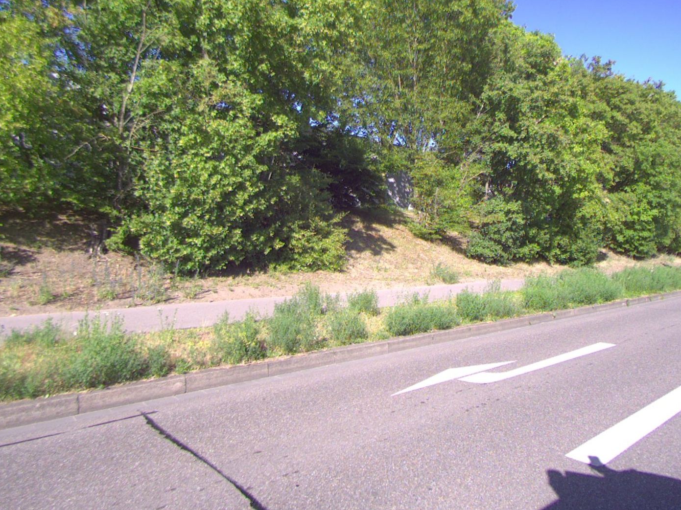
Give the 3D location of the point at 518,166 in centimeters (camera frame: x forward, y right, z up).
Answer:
(1759, 646, 309)

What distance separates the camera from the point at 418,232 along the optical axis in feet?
61.2

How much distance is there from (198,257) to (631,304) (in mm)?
10972

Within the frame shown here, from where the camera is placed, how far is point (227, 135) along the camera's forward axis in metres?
9.75

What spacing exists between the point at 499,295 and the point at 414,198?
45.0 feet

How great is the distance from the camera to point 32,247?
9.75 m

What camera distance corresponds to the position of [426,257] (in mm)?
16665

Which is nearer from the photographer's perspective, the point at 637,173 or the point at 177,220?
the point at 177,220

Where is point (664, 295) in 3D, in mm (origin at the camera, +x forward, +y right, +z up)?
(14747, 9775, -1170)

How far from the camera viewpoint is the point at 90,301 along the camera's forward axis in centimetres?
843

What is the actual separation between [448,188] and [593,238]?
731cm

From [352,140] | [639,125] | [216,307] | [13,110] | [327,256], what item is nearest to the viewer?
[216,307]

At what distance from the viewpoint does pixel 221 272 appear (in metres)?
11.2

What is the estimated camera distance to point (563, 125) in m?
16.1

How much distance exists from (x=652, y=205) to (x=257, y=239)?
25055 mm

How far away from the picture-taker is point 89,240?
33.1 feet

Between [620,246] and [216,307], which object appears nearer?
[216,307]

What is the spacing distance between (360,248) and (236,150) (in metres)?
6.00

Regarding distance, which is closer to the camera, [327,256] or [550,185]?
[327,256]

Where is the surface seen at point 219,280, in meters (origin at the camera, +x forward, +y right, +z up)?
(10.73, -2.68, -0.53)

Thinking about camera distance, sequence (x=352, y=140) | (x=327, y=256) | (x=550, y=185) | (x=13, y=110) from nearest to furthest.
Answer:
1. (x=13, y=110)
2. (x=327, y=256)
3. (x=352, y=140)
4. (x=550, y=185)

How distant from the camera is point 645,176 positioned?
27054mm

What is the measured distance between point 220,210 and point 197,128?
1.75 m
